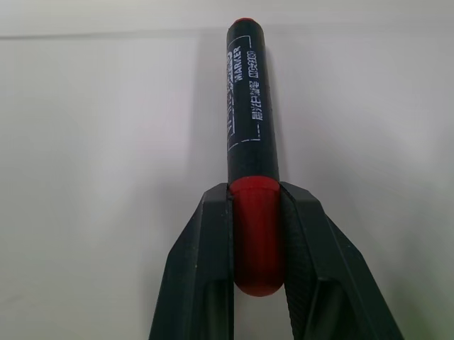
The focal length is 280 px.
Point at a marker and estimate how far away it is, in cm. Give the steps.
Location: (254, 187)
Endpoints: (227, 158), (276, 155)
Apparent size = √((276 - 227)² + (158 - 155)²) = 49 px
True size ≈ 1.6 cm
Depth = focal length × true size / apparent size = 280 × 1.6 / 49 = 9.1 cm
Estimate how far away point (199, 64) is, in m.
0.148
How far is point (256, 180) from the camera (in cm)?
8.7
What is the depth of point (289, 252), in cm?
7.4
